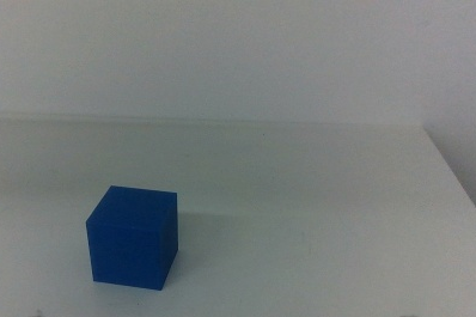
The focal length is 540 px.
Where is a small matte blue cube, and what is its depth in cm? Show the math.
Location: (130, 223)
Edge pixels: (126, 285), (137, 190)
Size in pixels = √((137 - 126)² + (285 - 190)²) = 96 px
True size ≈ 6.8 cm
Distance = focal length × true size / size in pixels = 540 × 6.8 / 96 = 38.2 cm
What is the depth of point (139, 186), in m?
0.511
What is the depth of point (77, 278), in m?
0.397
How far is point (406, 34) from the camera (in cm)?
57.5
